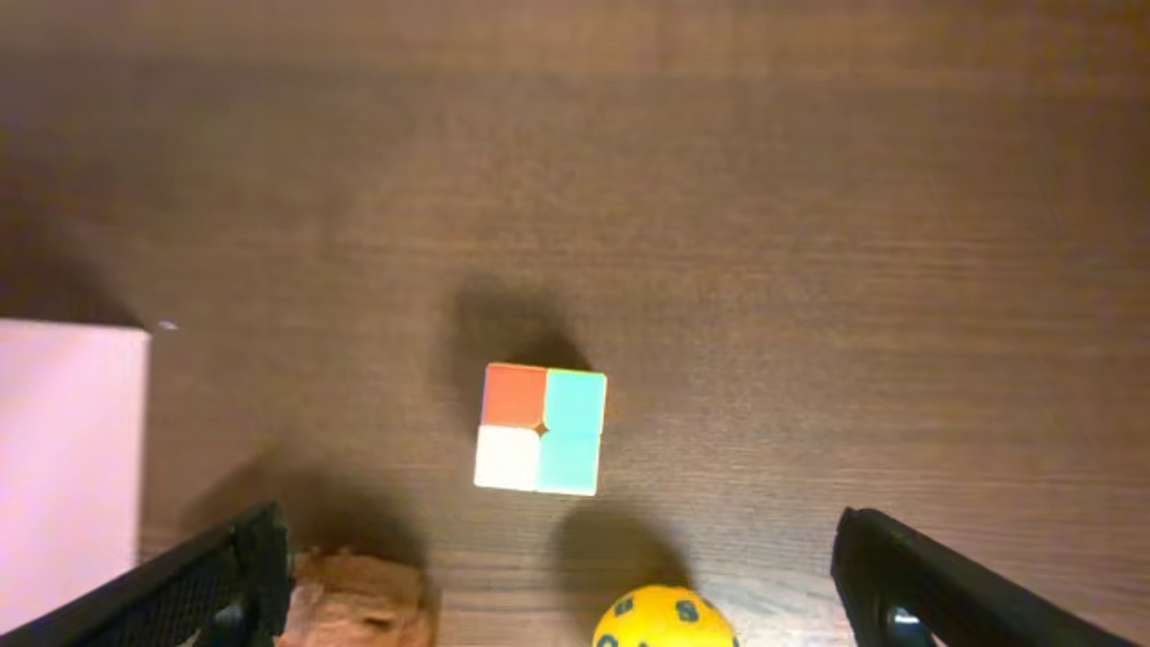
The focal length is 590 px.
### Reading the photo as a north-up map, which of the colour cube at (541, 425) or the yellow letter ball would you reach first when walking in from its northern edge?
the colour cube

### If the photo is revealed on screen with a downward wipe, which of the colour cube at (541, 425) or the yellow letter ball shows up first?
the colour cube

